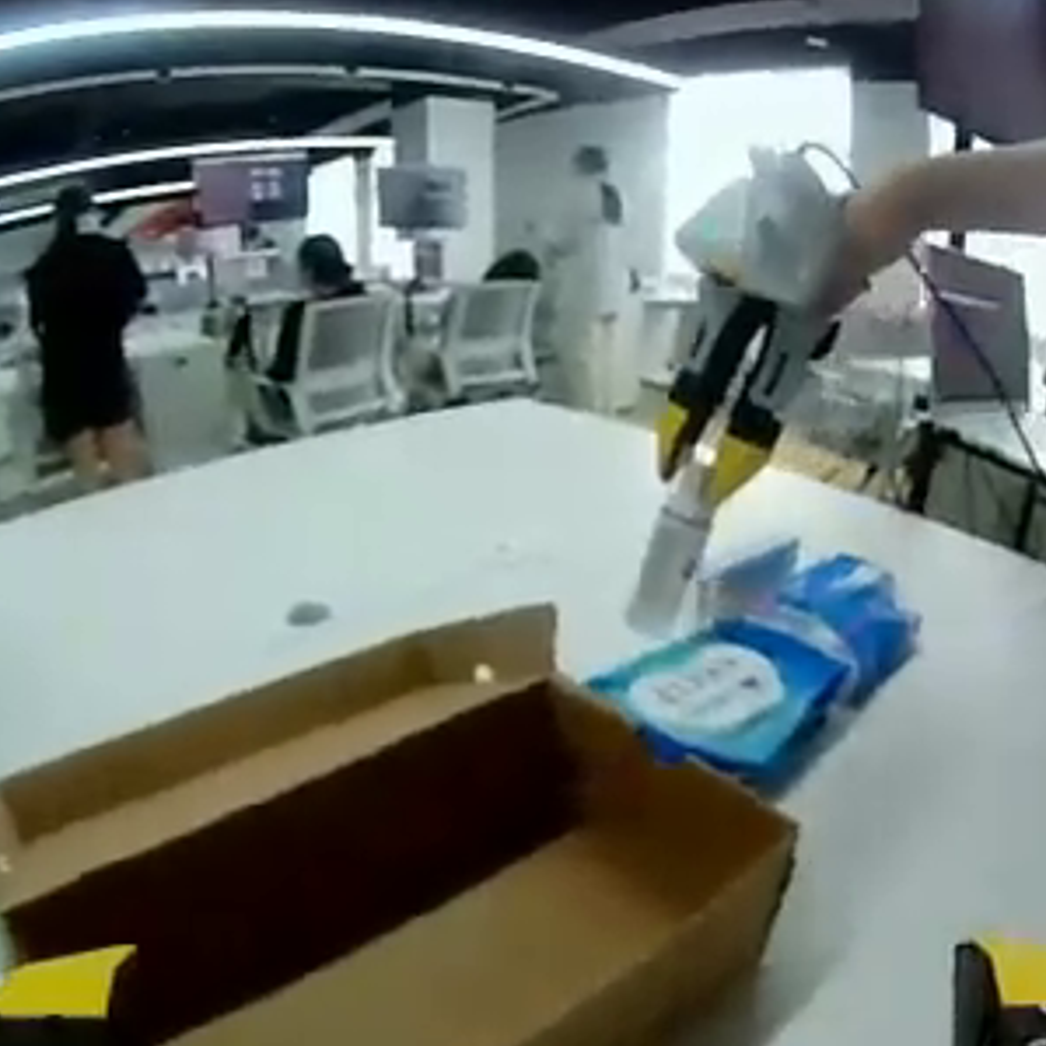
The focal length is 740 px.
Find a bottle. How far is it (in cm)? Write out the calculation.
Location: (687, 516)
Edges: (647, 634), (704, 461)
Size in pixels = sqrt((704 - 647)**2 + (634 - 461)**2) = 182 px
True size ~ 11.4 cm
Distance = focal length * true size / size in pixels = 740 * 11.4 / 182 = 46.4 cm
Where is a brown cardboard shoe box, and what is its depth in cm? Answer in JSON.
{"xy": [407, 879], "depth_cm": 34.7}
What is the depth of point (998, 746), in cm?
45.5
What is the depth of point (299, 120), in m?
5.369
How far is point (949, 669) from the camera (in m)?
0.546
